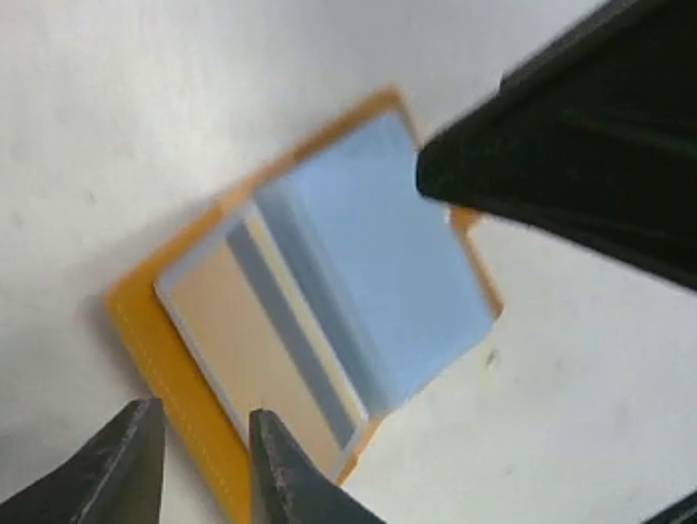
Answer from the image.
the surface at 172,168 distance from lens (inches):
9.8
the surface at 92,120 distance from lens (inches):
9.2
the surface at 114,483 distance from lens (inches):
3.8
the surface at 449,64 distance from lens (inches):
13.3
